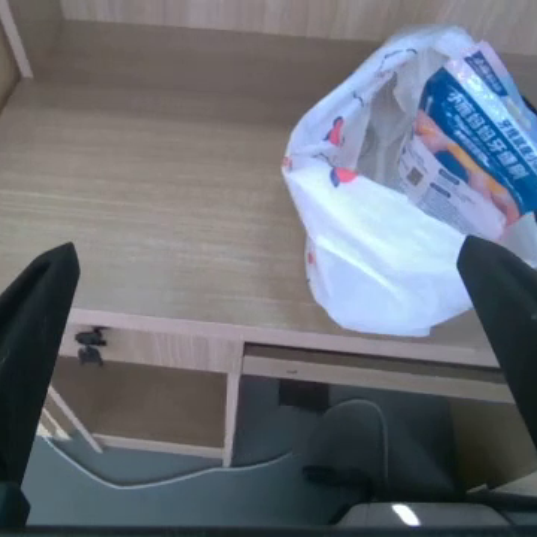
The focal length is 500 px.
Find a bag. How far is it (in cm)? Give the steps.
Location: (424, 158)
Endpoints: (307, 273), (524, 106)
Span in pixels = sqrt((524 - 307)^2 + (273 - 106)^2) = 274 px
Actual span: about 21.4 cm
Depth = focal length * actual span / span in pixels = 500 * 21.4 / 274 = 39.1 cm
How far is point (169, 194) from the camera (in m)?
0.525
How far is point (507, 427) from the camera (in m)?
0.885
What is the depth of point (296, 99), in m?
0.623
